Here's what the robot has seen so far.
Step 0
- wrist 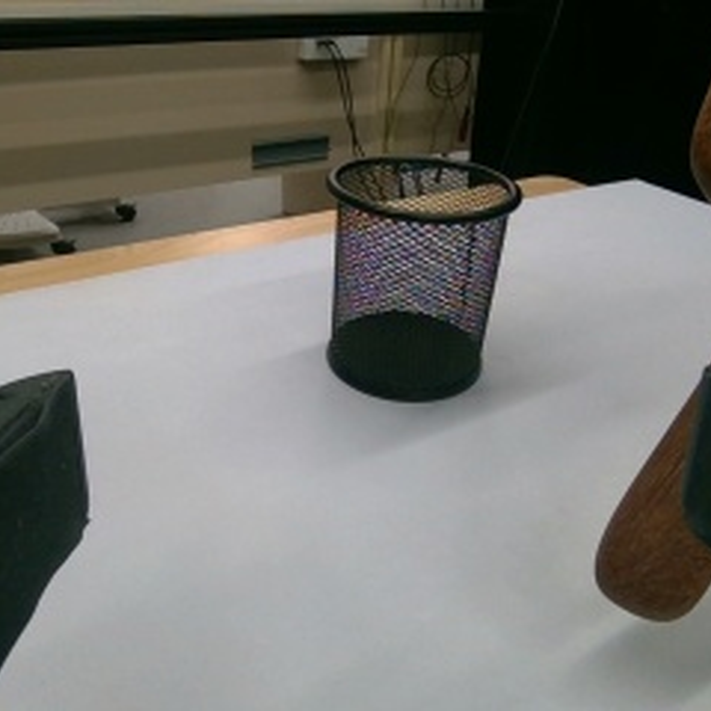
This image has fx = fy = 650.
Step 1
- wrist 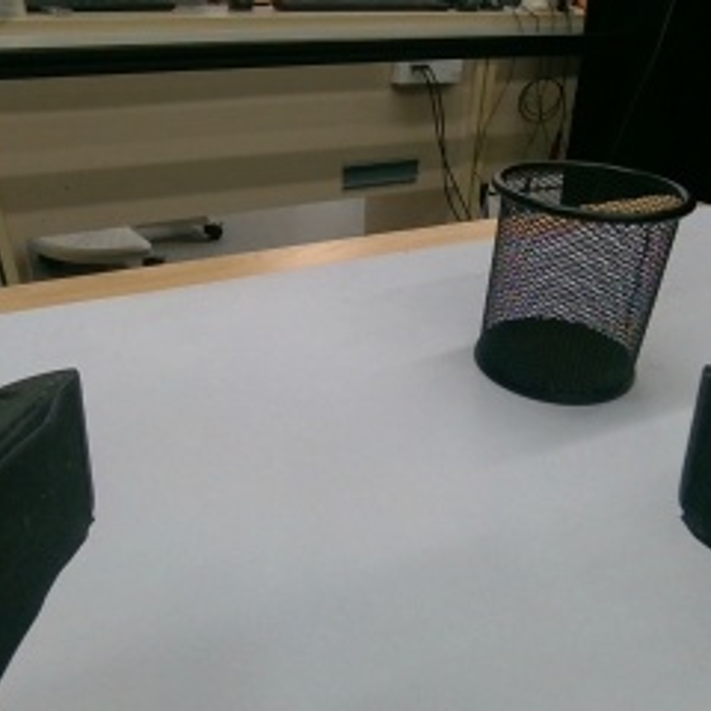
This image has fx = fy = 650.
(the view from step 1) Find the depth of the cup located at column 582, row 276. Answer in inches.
About 11.2 inches
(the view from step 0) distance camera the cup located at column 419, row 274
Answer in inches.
About 11.2 inches
